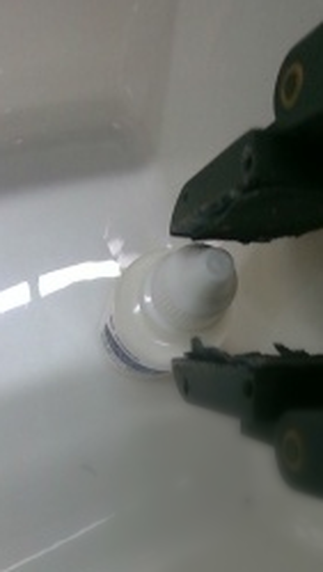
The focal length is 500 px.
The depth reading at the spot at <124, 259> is 18.0 cm.
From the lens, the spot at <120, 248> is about 18.0 cm away.
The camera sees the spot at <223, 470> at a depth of 16.8 cm.
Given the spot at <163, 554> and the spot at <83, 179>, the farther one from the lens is the spot at <83, 179>.
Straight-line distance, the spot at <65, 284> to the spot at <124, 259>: 2.3 cm.
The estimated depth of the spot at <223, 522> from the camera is 16.4 cm.
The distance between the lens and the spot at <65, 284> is 17.4 cm.
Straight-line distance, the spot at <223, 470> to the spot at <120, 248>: 8.6 cm.
